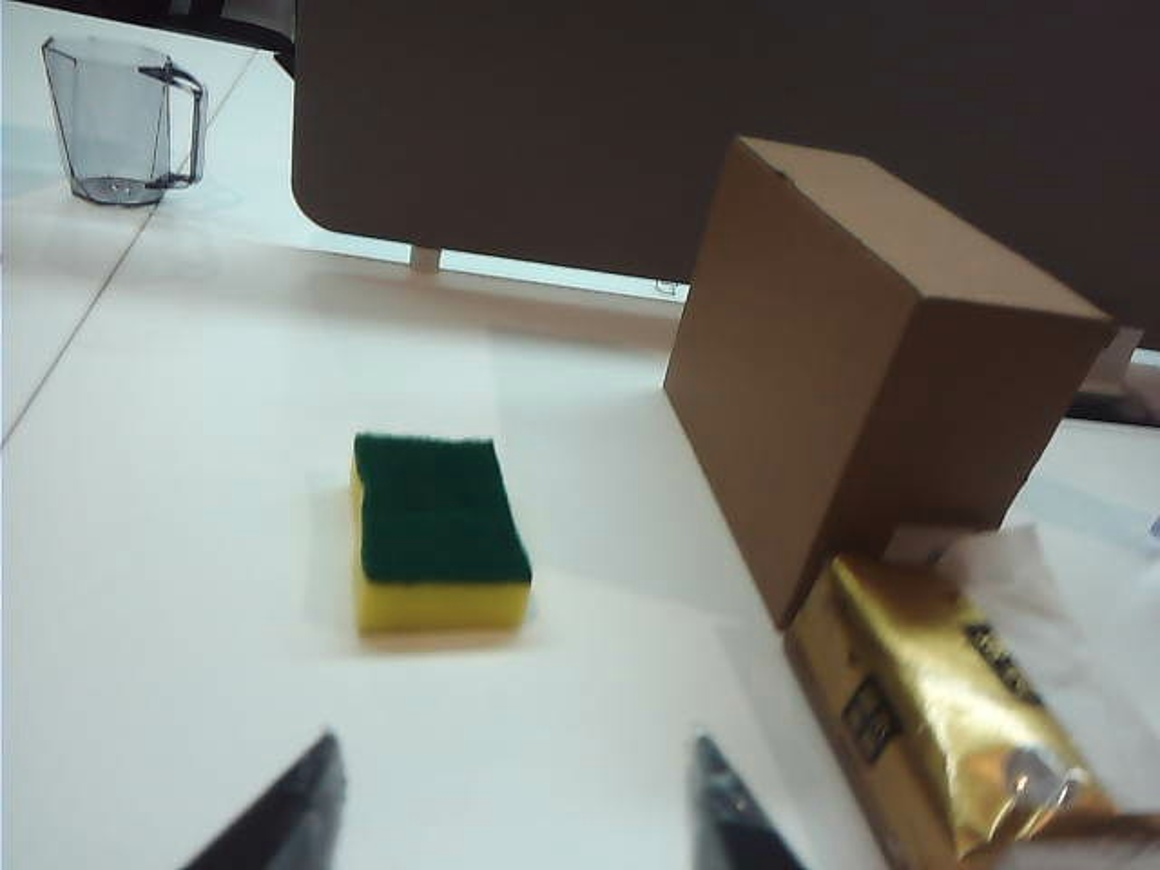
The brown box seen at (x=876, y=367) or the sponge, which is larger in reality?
the brown box

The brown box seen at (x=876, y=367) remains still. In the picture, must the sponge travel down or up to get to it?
up

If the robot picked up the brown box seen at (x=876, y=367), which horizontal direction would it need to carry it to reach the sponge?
left

